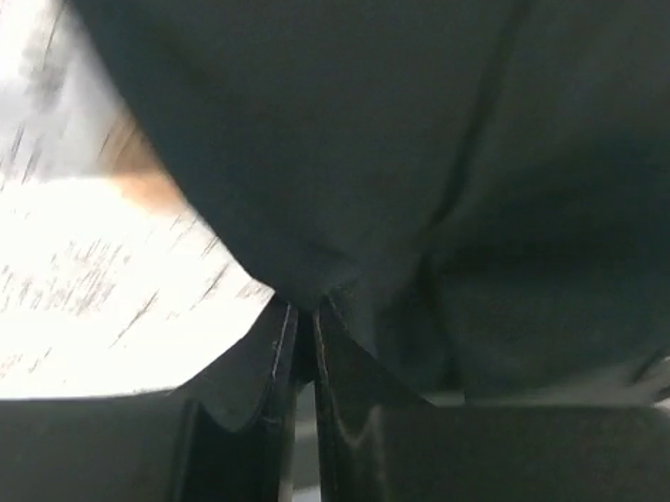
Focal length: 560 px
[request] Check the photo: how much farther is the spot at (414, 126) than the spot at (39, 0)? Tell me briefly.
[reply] It's 5.8 cm deeper.
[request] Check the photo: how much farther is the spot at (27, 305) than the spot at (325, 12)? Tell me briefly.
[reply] It's 3.4 cm deeper.
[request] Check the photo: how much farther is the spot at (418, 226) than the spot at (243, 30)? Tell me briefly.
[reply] It's 7.1 cm deeper.
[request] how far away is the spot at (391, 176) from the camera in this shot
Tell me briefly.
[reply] I'd say 20.6 cm.
